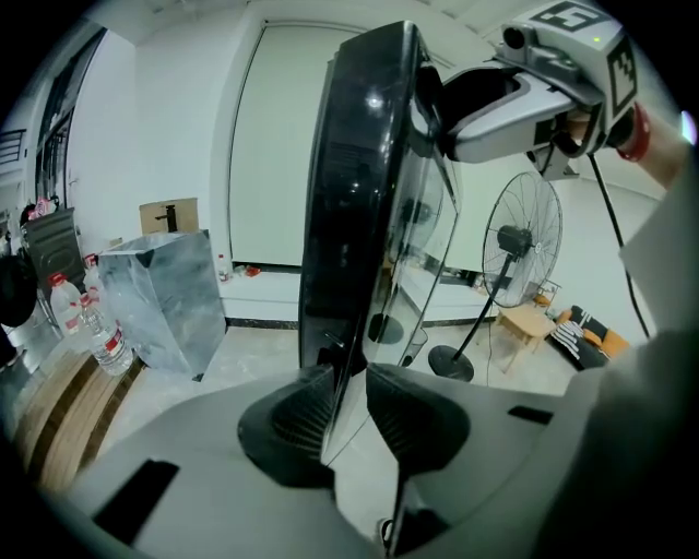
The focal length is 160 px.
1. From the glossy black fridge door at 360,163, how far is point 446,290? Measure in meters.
Around 1.883 meters.
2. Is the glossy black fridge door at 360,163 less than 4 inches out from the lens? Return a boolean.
True
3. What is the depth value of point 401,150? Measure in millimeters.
Around 61 millimeters.
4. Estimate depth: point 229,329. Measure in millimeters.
Around 1173 millimeters.
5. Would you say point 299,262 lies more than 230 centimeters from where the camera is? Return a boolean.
False
